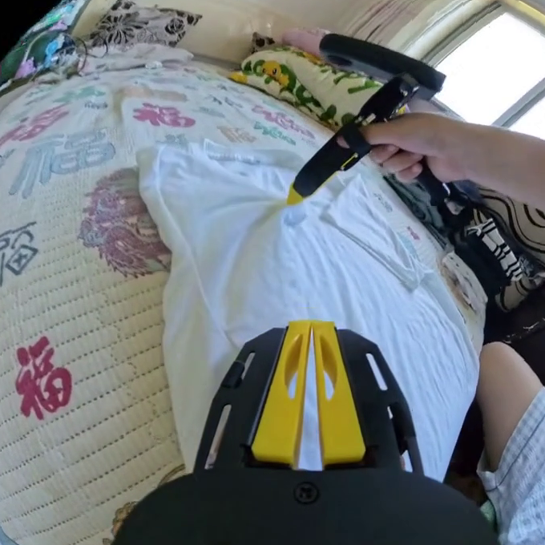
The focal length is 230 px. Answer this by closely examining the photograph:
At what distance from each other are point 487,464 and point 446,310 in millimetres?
368

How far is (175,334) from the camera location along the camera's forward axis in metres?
0.15

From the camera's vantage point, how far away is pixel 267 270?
0.22m

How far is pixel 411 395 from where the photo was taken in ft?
0.63

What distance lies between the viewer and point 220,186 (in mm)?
275

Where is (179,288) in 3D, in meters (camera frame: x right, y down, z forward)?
(-0.072, 0.010, 0.169)

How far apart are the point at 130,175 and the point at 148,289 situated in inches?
6.22

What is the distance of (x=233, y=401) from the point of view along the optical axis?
71 mm

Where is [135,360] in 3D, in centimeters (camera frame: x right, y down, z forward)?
(-9.3, 5.2, 12.8)

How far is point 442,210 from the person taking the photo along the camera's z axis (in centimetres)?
69.9

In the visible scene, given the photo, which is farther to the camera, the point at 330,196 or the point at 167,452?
the point at 330,196

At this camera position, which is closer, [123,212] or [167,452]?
[167,452]

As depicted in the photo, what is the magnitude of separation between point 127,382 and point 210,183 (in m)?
0.23

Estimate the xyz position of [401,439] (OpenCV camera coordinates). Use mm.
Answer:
(39, 51, 49)

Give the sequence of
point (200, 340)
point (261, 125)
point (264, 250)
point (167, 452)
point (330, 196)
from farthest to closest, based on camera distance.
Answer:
1. point (261, 125)
2. point (330, 196)
3. point (264, 250)
4. point (200, 340)
5. point (167, 452)

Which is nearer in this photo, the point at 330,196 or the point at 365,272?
the point at 365,272

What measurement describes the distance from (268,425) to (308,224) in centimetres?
27.0

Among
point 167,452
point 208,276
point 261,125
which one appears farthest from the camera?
point 261,125

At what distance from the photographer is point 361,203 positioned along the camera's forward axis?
1.344ft

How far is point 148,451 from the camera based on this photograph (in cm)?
9.6

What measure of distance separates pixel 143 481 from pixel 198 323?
0.11 m

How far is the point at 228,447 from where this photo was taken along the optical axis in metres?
0.06

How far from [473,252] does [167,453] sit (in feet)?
2.42
